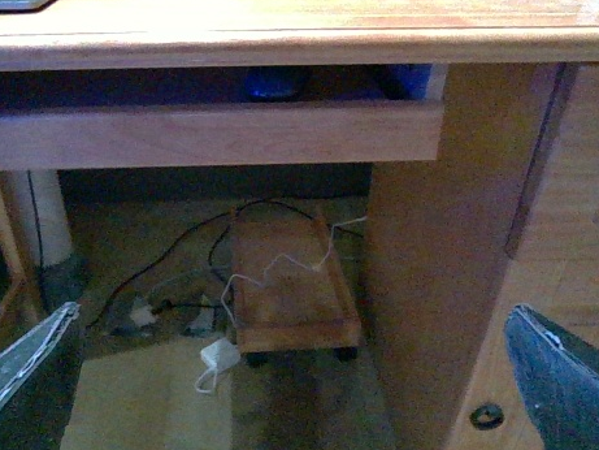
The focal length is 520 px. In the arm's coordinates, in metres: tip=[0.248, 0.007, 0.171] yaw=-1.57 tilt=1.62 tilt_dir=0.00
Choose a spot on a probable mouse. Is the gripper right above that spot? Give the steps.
Probable mouse: at (274, 83)
Going straight down, the gripper lands at: (288, 401)
Error right in the image ≈ 0.011 m, ignoring height (the point only appears left of the landing spot because of the viewpoint)
Error up in the image ≈ 0.326 m
Image right, in the arm's axes = (cos(yaw), sin(yaw)) = (cos(-1.57), sin(-1.57)) = (0.001, -1.000)
Image up, in the arm's axes = (-sin(yaw), cos(yaw)) = (1.000, 0.001)
Move = error right × image right + error up × image up = 0.011 × (0.001, -1.000) + 0.326 × (1.000, 0.001) = (0.326, -0.011) m
Goal = tip + move = (0.248, 0.007) + (0.326, -0.011) = (0.574, -0.004) m
Distance to move = √(0.326² + (-0.011)²) = 0.326 m
Lined up (within 0.02 m)? 0.326 ≥ 0.02, so no
